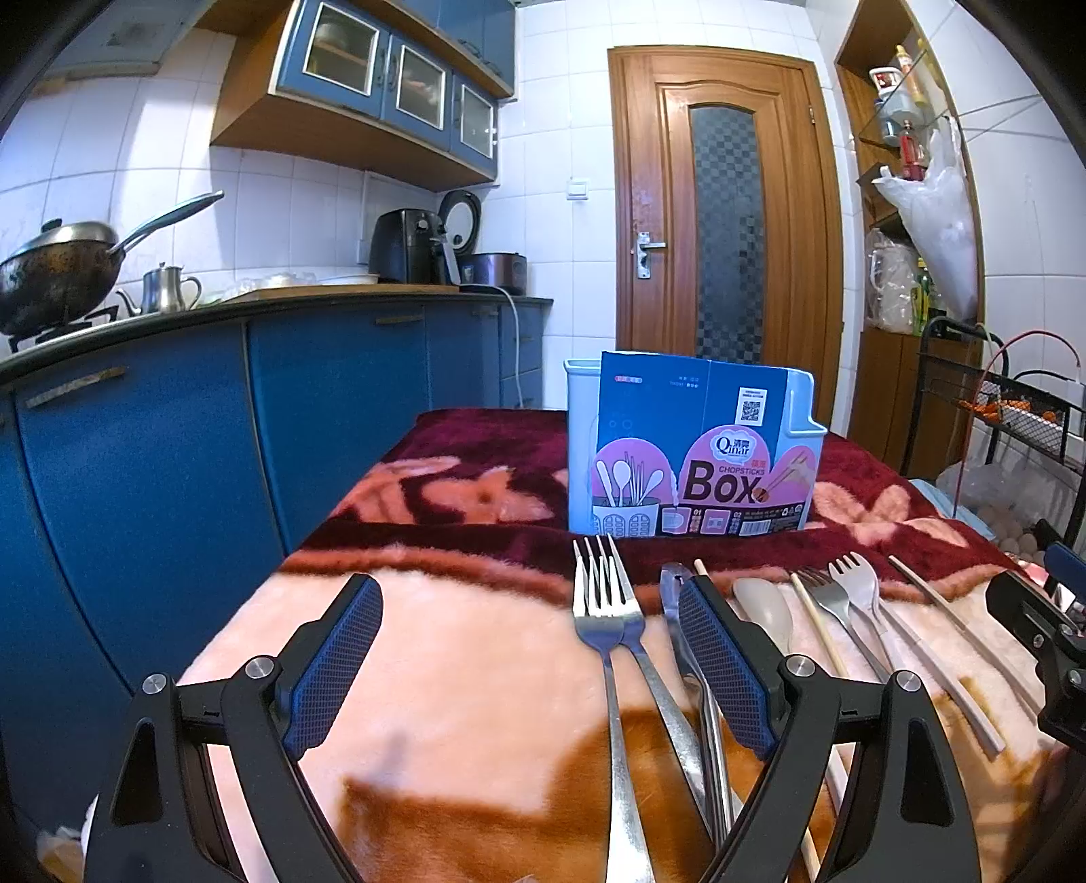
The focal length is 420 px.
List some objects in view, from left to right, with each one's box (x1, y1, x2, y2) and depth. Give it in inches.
- black air fryer: [369, 209, 460, 285]; 42.0 in
- blue chopsticks box: [569, 352, 826, 537]; 9.6 in
- silver metal fork: [607, 535, 711, 831]; 4.9 in
- wooden door: [610, 47, 843, 424]; 48.6 in
- silver table knife: [660, 563, 743, 851]; 4.4 in
- spoon: [732, 577, 793, 655]; 7.3 in
- silver metal fork: [797, 568, 891, 683]; 7.4 in

